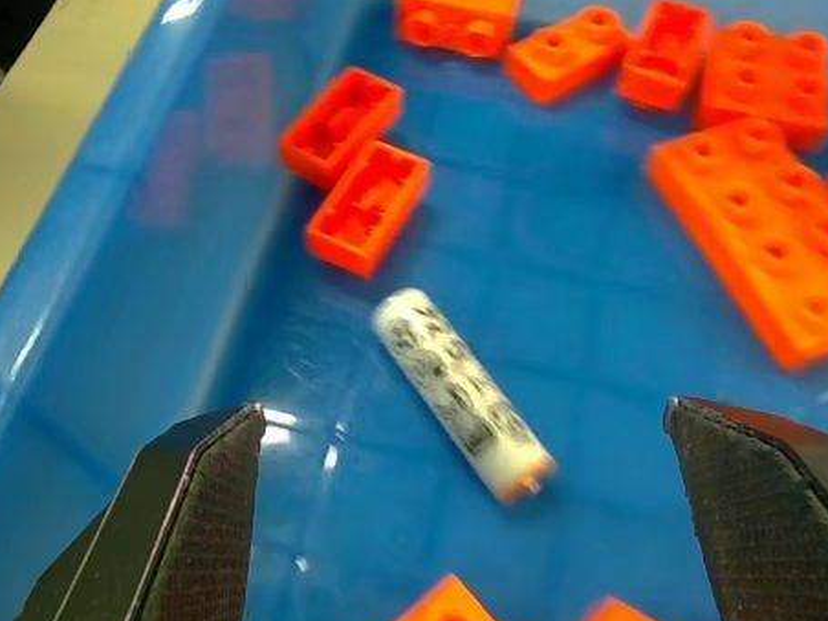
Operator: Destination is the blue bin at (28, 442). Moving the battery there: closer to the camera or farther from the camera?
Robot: closer
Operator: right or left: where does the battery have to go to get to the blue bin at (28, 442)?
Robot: left
